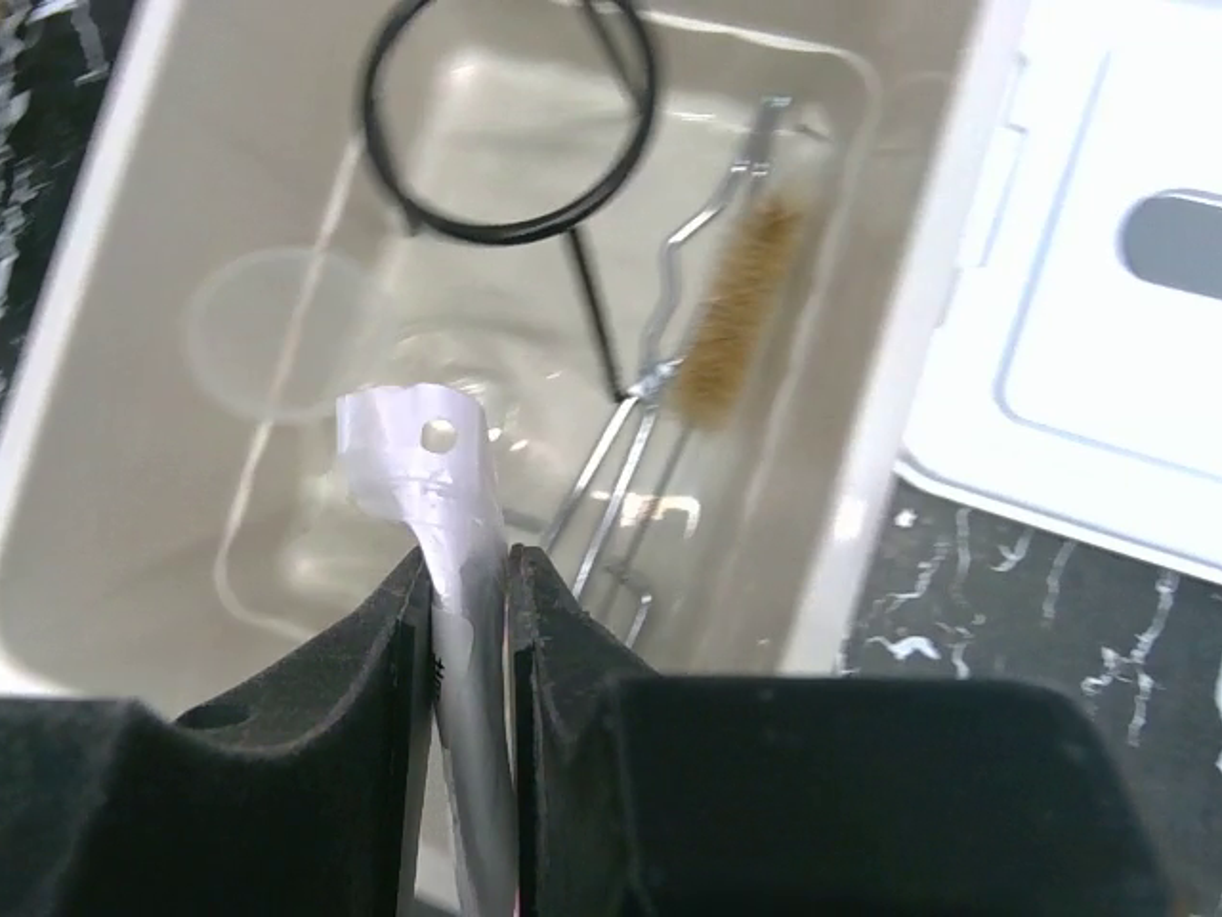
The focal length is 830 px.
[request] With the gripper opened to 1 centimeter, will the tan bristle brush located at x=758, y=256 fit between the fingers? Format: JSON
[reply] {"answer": false}
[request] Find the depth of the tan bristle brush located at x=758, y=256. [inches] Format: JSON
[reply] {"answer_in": 12.3}
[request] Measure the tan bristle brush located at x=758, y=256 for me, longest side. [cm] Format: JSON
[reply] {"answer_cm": 9.3}
